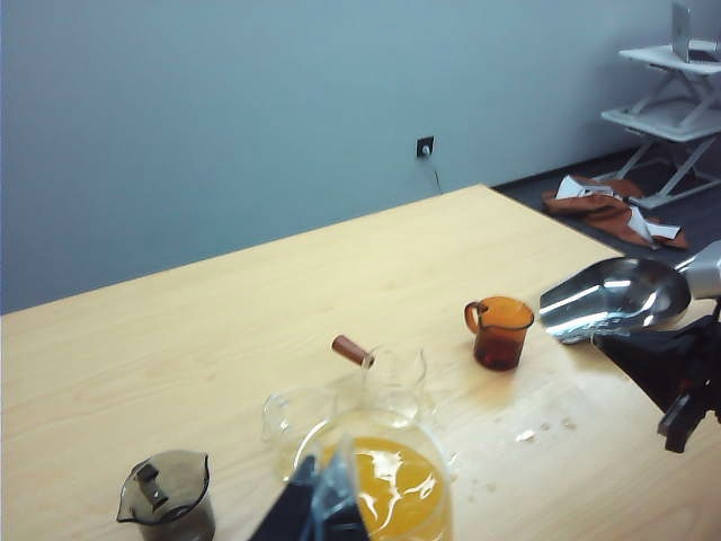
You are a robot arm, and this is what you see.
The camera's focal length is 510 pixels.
point (x=371, y=265) distance from viewpoint: 0.72 metres
point (x=584, y=112) distance from viewpoint: 2.80 metres
point (x=215, y=210) distance from viewpoint: 1.90 metres
point (x=335, y=37) distance from viewpoint: 1.83 metres
point (x=653, y=41) distance from viewpoint: 2.77 metres
point (x=286, y=399) distance from viewpoint: 0.44 metres
point (x=616, y=65) camera depth: 2.73 metres
point (x=335, y=37) to point (x=653, y=41) straight line: 1.95 metres
